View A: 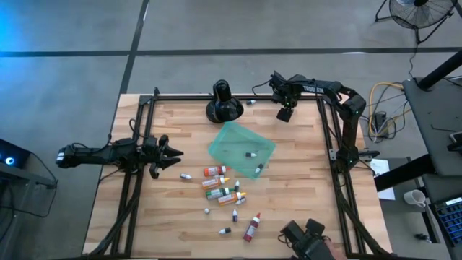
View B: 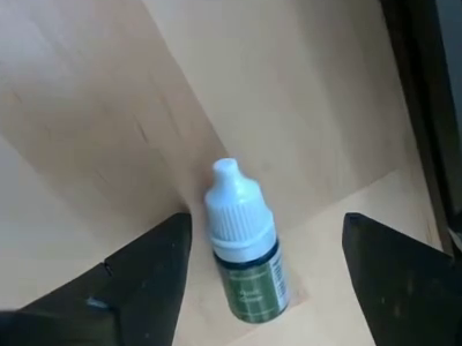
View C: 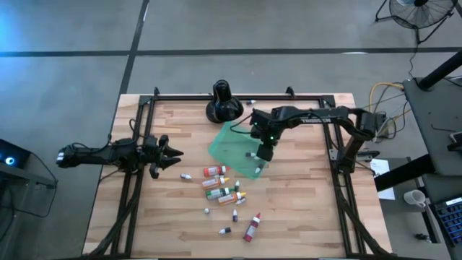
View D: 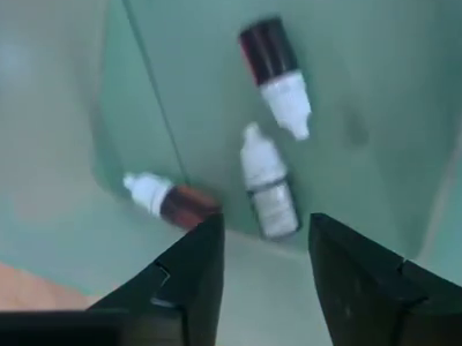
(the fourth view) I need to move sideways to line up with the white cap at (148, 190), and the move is 0.055 m to the left.
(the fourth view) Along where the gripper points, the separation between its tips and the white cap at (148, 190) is 0.073 m.
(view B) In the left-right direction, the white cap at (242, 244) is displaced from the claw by 0.009 m to the left.
